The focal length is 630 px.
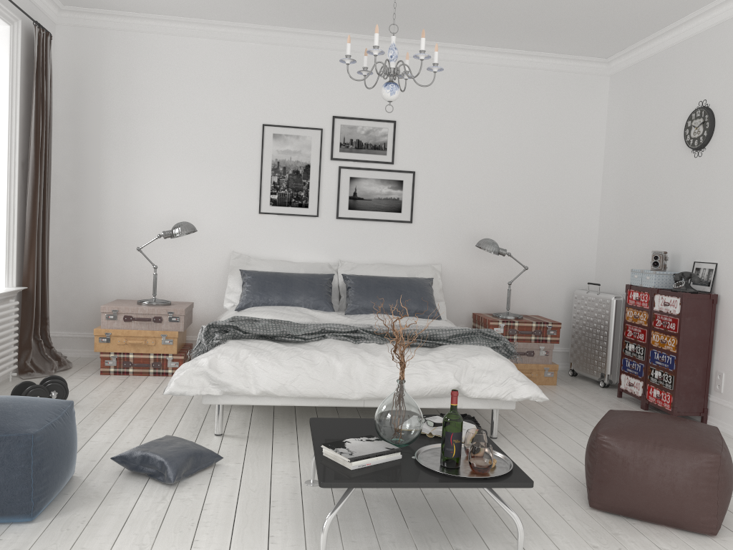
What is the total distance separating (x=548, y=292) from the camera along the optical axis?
6.23 m

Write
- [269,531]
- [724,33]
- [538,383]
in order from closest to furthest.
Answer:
[269,531] → [724,33] → [538,383]

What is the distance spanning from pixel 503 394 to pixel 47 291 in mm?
3849

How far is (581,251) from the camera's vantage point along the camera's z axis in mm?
6252

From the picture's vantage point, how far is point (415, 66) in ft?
19.4

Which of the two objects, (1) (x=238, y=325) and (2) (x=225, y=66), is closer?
(1) (x=238, y=325)

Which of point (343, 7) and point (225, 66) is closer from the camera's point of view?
point (343, 7)

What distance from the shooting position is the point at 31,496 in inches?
98.6

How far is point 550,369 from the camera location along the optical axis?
5.53 m

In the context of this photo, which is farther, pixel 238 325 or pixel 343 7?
pixel 343 7

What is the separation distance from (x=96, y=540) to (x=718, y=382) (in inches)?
160

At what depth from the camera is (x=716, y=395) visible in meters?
4.49

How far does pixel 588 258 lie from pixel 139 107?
14.6 ft

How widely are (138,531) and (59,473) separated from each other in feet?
1.49

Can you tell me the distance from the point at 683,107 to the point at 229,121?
3.81 meters

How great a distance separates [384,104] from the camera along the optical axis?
232 inches

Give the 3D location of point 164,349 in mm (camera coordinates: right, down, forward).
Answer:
(-1620, 599, 5086)

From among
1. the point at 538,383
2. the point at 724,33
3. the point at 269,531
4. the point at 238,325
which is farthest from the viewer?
the point at 538,383

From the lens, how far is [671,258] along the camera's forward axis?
16.6 ft

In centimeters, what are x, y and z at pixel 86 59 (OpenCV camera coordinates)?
(-244, -187, 553)

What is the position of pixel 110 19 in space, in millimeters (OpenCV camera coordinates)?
(-2221, -2215, 5510)

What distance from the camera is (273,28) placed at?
5646 mm

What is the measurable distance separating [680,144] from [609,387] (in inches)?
84.0
